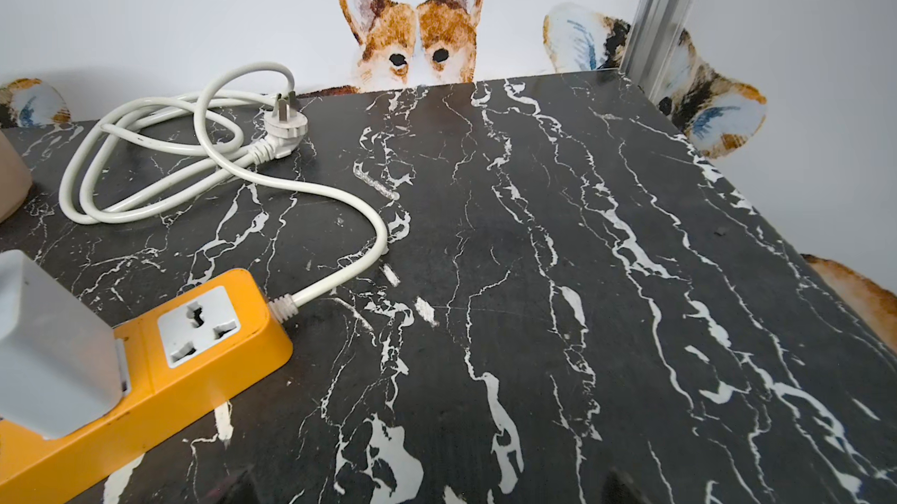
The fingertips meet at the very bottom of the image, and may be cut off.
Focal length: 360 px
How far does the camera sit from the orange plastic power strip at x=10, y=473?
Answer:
~138 mm.
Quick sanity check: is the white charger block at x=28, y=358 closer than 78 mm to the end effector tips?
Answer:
No.
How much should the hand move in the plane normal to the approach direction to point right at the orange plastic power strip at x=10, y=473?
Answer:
Left by 165 mm, then down by 35 mm.
